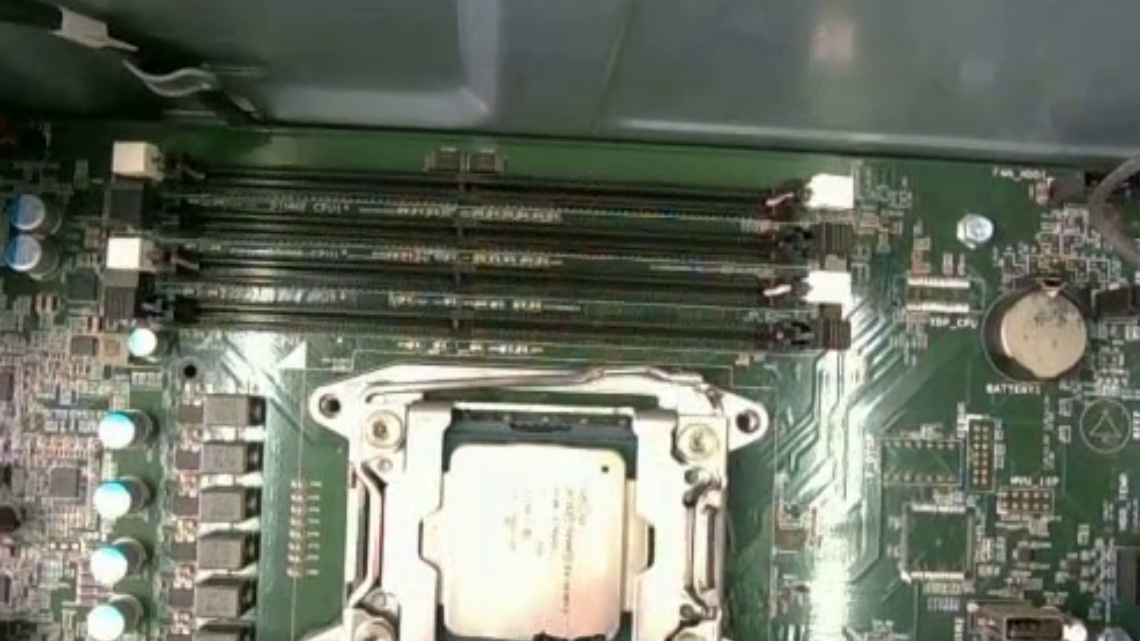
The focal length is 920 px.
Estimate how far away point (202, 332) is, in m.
0.209
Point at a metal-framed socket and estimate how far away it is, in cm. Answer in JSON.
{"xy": [361, 535], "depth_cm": 20.4}
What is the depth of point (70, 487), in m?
0.206
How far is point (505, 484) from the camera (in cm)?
20.2
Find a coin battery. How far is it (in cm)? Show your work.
Pixel: (1039, 336)
Opposite edges: (987, 338), (1086, 329)
Apparent size = √((1086 - 987)² + (338 - 329)²) = 99 px
Real size ≈ 2.2 cm
Depth = focal length × real size / apparent size = 920 × 2.2 / 99 = 20.4 cm
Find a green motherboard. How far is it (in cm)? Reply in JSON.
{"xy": [905, 473], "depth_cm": 21.2}
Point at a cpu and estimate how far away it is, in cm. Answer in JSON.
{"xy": [533, 535], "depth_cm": 20.2}
